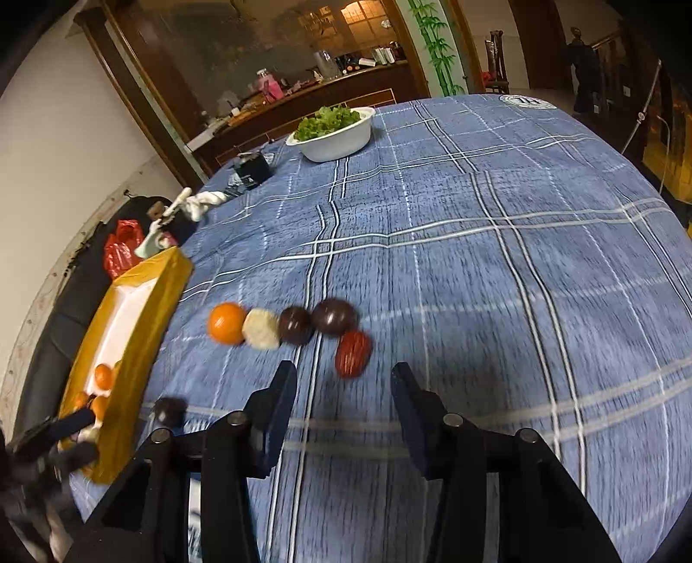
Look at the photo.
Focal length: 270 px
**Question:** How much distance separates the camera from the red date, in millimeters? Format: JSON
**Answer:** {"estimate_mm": 148}

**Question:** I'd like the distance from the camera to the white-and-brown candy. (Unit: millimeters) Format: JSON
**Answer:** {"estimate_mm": null}

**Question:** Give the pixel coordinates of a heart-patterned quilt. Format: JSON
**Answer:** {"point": null}

